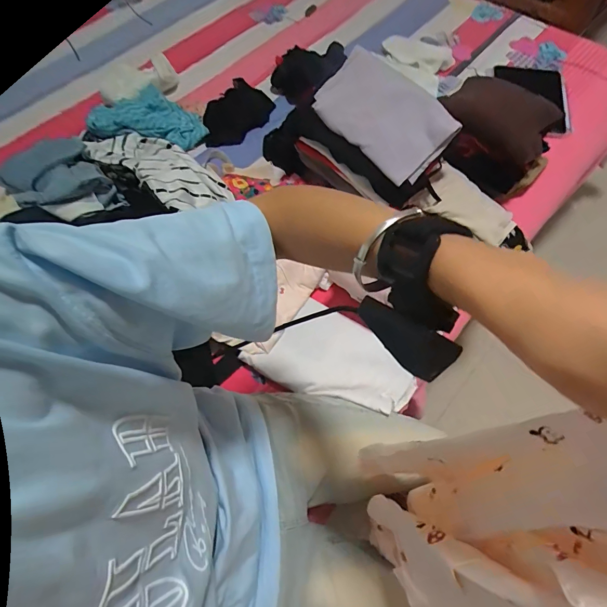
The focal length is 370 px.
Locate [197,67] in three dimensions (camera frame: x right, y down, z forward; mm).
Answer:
(-245, -548, 861)

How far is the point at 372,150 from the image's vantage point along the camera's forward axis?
2.186 feet

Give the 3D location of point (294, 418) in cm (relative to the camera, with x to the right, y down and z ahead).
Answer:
(-1.3, 17.8, 57.5)

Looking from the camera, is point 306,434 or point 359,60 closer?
point 306,434

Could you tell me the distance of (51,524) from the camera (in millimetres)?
182

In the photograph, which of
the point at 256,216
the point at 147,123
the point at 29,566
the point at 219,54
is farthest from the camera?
the point at 219,54

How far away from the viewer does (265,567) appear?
1.546ft

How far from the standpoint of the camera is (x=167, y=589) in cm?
29.0

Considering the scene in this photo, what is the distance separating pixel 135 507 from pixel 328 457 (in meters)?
0.344

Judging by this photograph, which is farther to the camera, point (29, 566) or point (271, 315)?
point (271, 315)

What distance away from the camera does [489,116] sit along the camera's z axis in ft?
2.467

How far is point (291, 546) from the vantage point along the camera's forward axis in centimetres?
49.3

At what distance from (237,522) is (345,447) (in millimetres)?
174

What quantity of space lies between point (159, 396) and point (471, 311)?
0.243 metres

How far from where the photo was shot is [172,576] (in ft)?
0.991

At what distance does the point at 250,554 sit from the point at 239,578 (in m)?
0.026

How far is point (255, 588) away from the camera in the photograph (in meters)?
0.464

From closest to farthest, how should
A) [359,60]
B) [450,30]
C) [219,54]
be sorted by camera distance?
[359,60] → [219,54] → [450,30]

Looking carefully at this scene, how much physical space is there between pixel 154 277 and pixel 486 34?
1362 millimetres

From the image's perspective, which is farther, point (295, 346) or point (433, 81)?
point (433, 81)

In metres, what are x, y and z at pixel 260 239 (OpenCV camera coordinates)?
(-0.034, -0.051, 0.294)

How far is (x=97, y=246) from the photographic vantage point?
0.688 ft

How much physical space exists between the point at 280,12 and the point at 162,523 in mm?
1131
